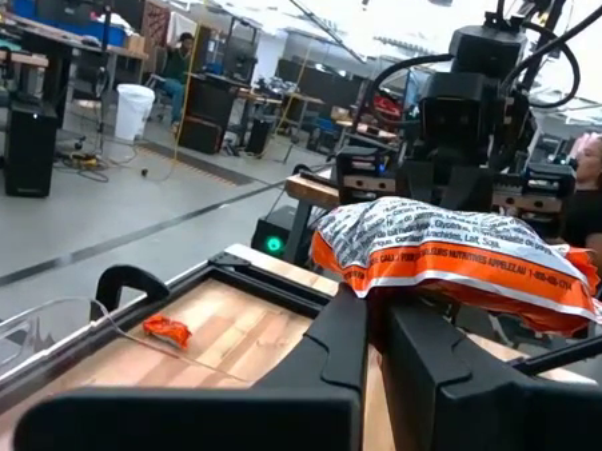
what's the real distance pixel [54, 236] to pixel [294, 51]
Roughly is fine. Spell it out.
Three hundred eighty-three centimetres.
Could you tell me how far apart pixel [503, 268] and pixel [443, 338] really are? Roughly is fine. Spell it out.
Three centimetres.
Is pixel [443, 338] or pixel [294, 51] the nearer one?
Pixel [443, 338].
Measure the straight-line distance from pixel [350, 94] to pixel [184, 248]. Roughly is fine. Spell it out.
Three hundred twenty-eight centimetres.
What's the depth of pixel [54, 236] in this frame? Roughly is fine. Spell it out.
Two hundred sixty-eight centimetres.
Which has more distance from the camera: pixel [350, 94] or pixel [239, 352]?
Pixel [350, 94].
